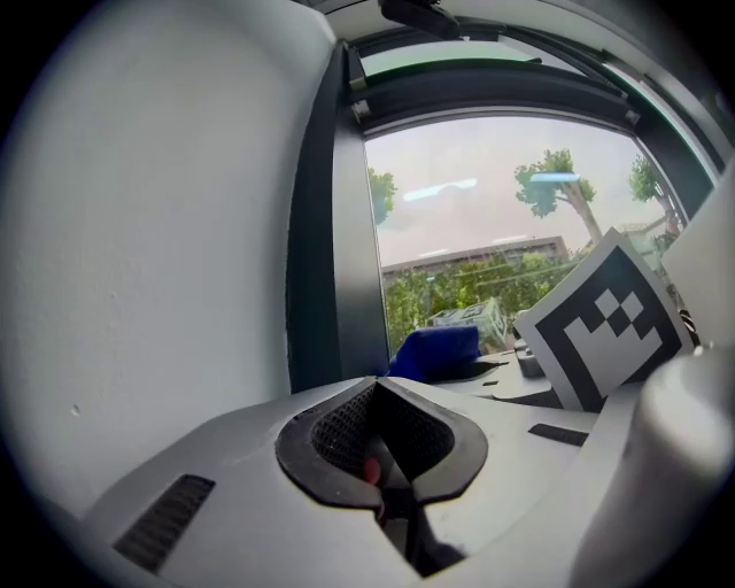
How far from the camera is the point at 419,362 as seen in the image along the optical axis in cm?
14.9

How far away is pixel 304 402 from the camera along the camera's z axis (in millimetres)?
71

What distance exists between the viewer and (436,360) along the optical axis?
0.481 ft

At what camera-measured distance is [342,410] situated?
0.07 meters

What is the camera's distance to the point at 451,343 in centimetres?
14.8

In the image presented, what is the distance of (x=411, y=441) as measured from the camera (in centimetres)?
6.9

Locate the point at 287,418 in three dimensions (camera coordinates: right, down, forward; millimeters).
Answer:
(-35, 54, 57)

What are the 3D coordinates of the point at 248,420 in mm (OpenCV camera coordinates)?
(-50, 54, 50)

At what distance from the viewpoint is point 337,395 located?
8.0 cm

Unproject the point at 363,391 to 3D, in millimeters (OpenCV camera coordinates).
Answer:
(-5, 59, 90)

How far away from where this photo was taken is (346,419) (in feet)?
0.24

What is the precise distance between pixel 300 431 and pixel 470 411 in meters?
0.07

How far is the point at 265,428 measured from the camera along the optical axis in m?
0.05
